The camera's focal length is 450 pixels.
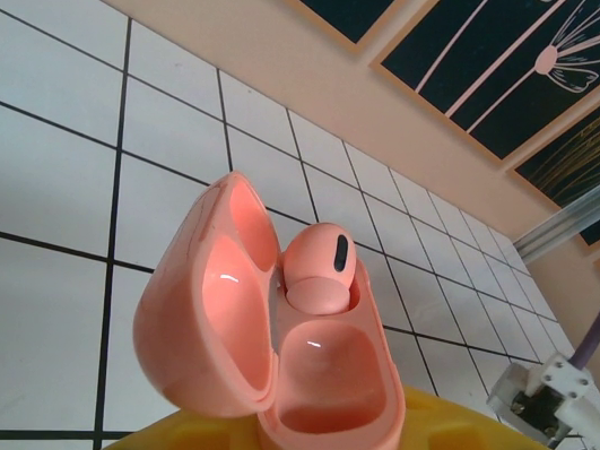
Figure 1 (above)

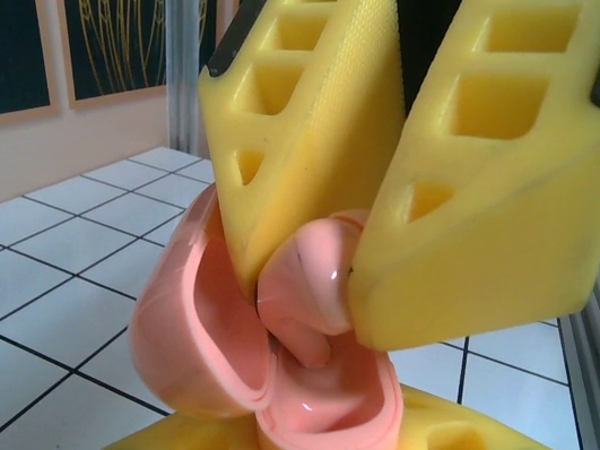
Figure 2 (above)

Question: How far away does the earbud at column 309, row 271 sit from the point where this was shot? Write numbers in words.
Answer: six centimetres

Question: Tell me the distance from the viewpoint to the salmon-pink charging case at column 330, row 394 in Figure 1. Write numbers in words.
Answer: seven centimetres

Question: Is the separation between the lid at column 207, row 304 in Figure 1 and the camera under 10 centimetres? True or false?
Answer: true

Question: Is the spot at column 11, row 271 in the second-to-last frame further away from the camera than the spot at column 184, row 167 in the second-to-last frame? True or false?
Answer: false

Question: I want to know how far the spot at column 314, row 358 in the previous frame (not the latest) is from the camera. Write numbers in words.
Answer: eight centimetres

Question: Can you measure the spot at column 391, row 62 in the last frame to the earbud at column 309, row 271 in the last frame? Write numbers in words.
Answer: five centimetres

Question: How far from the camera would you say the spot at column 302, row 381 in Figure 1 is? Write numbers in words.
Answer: seven centimetres

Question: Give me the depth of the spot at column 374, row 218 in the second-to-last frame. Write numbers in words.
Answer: fifty-four centimetres

